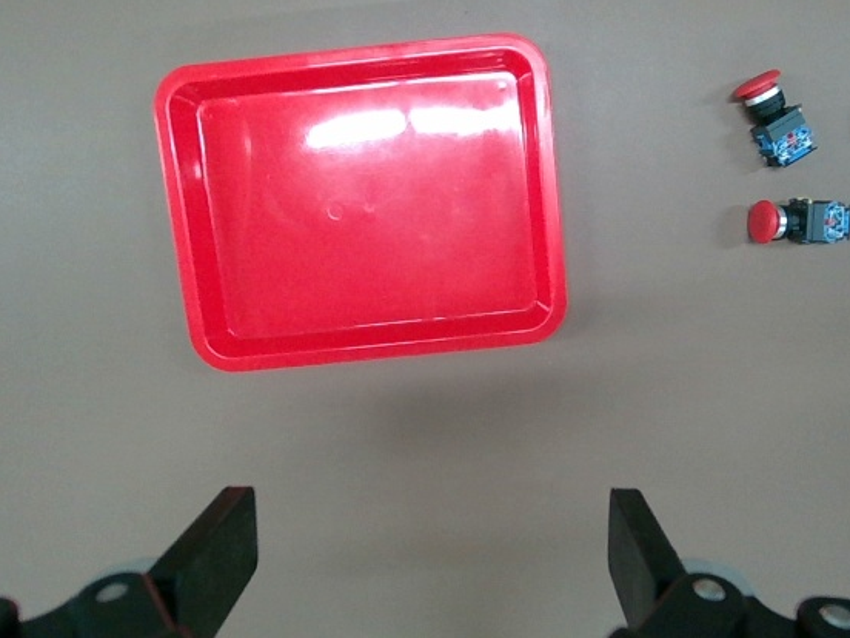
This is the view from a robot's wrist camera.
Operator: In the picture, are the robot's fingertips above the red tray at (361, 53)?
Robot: no
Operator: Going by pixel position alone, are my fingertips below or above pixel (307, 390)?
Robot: below
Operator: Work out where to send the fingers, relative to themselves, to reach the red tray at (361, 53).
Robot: left 0.081 meters; up 0.215 meters; forward 0.346 meters
